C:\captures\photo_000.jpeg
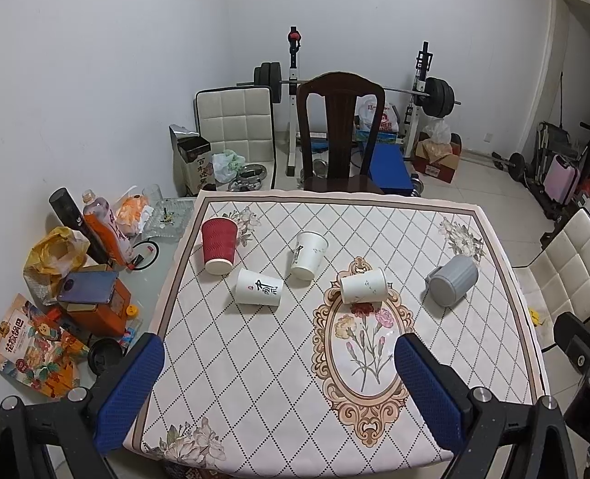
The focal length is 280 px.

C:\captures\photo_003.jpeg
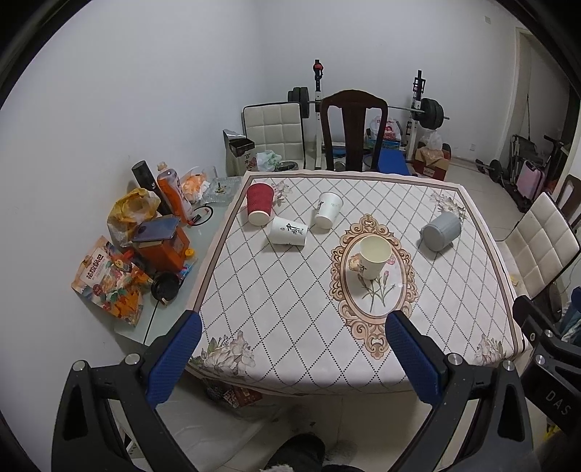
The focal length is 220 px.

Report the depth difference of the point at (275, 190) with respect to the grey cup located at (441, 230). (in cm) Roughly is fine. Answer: Around 27 centimeters
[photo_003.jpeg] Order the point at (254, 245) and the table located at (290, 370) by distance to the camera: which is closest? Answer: The table located at (290, 370)
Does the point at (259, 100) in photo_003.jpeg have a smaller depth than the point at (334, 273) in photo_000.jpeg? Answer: No
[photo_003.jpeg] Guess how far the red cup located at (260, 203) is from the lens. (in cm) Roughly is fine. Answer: Around 61 centimeters
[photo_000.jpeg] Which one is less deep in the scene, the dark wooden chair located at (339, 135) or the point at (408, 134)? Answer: The dark wooden chair located at (339, 135)
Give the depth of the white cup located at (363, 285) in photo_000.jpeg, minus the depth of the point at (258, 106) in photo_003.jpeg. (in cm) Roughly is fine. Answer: -74 centimeters
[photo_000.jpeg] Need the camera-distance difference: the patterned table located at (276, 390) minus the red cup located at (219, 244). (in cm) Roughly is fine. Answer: Around -15 centimeters
